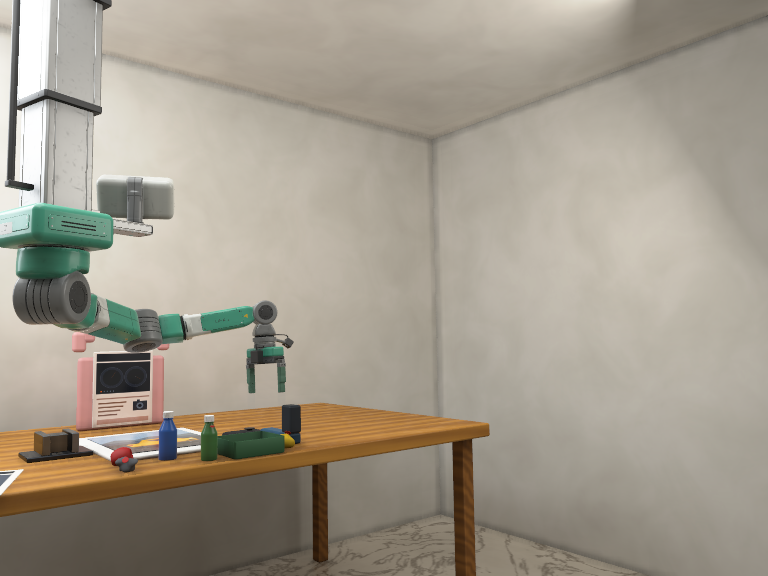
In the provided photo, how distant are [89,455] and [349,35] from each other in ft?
6.223

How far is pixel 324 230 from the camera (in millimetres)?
3456

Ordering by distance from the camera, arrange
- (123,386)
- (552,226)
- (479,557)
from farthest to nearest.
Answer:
1. (552,226)
2. (479,557)
3. (123,386)

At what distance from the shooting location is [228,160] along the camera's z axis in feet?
10.233

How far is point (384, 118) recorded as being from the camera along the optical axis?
3.645m

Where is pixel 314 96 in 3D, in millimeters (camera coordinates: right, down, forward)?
(-366, -1009, 3299)

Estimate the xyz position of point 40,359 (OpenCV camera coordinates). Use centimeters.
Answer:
(-138.7, 28.9, 252.8)

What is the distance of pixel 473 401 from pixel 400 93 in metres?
1.786

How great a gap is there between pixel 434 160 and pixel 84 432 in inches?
102.84

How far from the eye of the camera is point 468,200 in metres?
3.770

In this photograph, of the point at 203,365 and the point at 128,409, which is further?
the point at 203,365

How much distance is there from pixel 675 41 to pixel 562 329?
4.677 ft

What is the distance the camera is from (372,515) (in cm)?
352.1

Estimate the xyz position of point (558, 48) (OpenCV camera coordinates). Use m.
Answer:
(0.779, -1.069, 2.794)

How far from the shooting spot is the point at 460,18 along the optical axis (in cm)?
251.7

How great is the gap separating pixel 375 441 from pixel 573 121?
2073 millimetres

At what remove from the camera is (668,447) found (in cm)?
277.4

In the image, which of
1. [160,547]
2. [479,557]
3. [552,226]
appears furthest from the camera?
[552,226]

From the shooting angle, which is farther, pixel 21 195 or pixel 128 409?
pixel 128 409

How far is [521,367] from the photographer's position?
3416 mm

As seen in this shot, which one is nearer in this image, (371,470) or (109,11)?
(109,11)

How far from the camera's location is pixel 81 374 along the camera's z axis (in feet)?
7.560

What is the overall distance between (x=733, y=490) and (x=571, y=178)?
1606 mm
